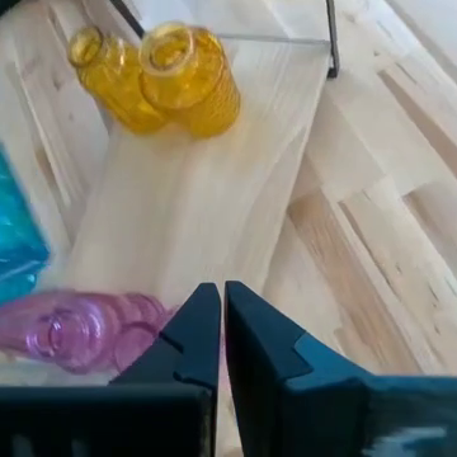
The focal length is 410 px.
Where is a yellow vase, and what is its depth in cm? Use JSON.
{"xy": [103, 57], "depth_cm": 31.8}
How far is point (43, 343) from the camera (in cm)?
28.0
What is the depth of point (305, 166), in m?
0.391
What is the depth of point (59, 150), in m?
0.518
